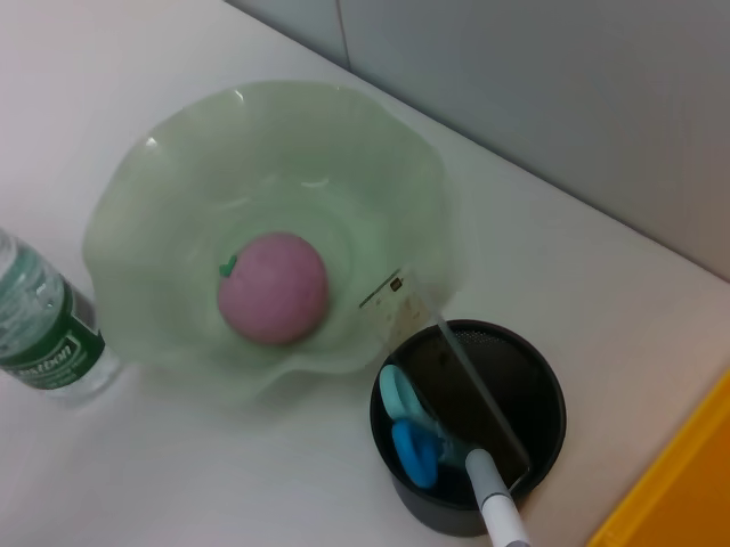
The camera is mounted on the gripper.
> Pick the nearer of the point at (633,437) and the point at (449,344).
the point at (449,344)
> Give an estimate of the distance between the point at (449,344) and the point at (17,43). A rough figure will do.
48 centimeters
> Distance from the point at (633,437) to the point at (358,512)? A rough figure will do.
16 centimeters
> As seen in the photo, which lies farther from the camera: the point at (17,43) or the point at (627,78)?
the point at (17,43)
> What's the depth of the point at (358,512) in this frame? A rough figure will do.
38 centimeters
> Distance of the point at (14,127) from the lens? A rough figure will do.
53 centimeters
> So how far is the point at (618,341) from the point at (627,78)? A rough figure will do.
15 centimeters
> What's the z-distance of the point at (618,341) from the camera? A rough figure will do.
41 centimeters
